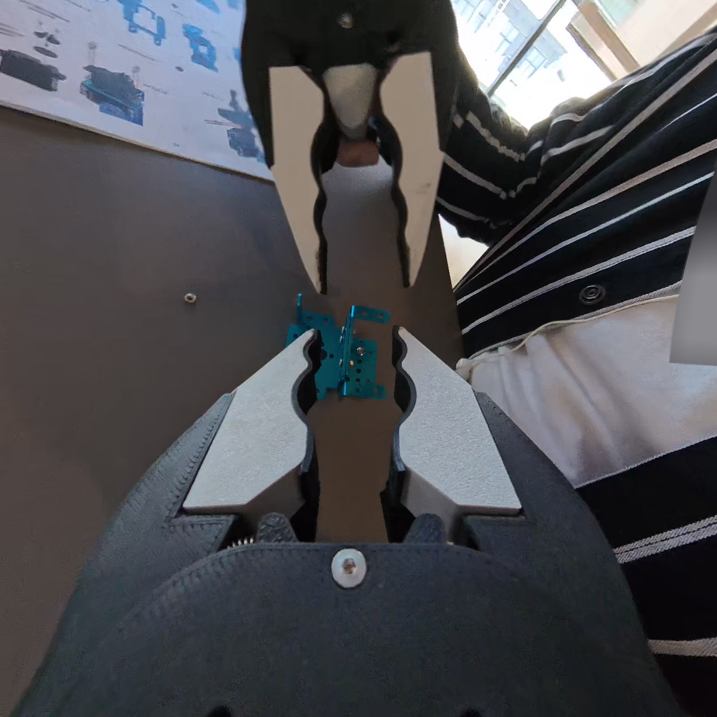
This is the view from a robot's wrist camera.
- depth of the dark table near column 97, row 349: 14.6 centimetres
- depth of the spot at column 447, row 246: 48.4 centimetres
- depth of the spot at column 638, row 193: 19.9 centimetres
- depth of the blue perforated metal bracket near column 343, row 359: 18.6 centimetres
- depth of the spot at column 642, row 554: 13.4 centimetres
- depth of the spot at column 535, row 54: 270.8 centimetres
